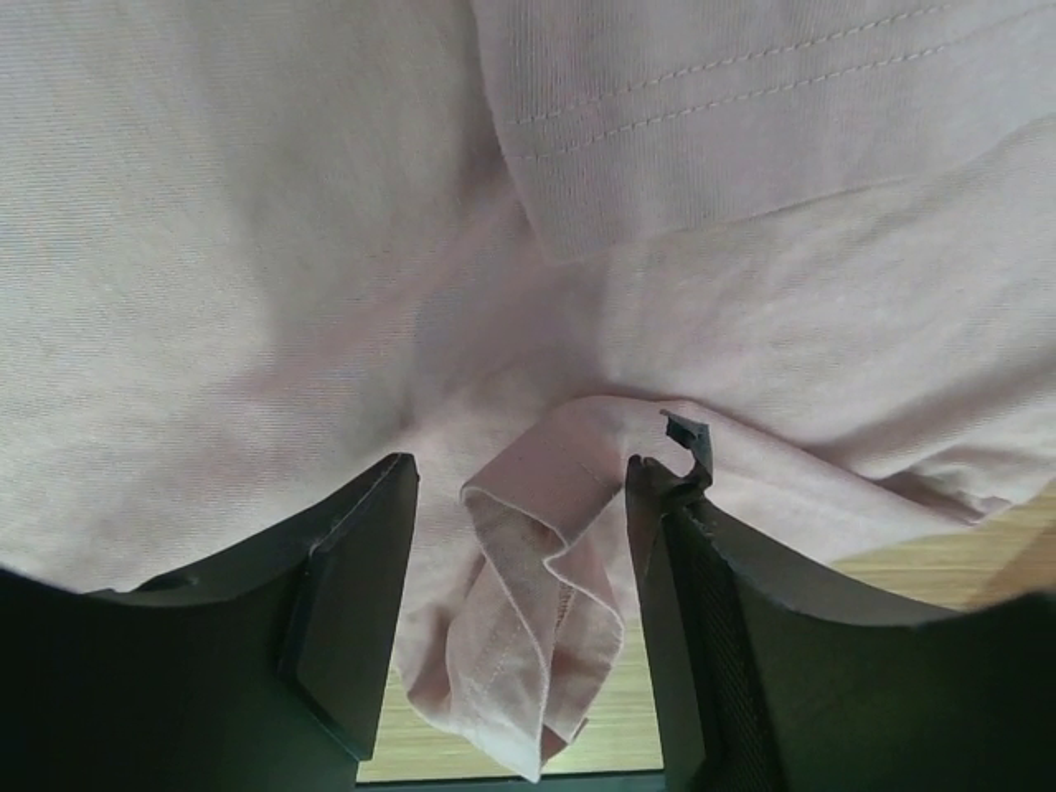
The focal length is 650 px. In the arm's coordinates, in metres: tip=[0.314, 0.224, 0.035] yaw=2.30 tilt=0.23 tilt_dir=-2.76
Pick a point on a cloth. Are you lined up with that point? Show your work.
Cloth: at (317, 238)
Going straight down, the gripper lands at: (518, 470)
Gap right in the image ≈ -0.039 m
Gap up in the image ≈ 0.051 m
Image right, in the arm's axes = (cos(yaw), sin(yaw)) = (cos(2.30), sin(2.30)) = (-0.666, 0.746)
Image up, in the arm's axes = (-sin(yaw), cos(yaw)) = (-0.746, -0.666)
Move = gap right × image right + gap up × image up = -0.039 × (-0.666, 0.746) + 0.051 × (-0.746, -0.666) = (-0.012, -0.063) m
Target = tip + move = (0.314, 0.224) + (-0.012, -0.063) = (0.302, 0.161) m
Length of the move = √((-0.012)² + (-0.063)²) = 0.064 m
Lined up (within 0.02 m)? 0.064 ≥ 0.02, so no
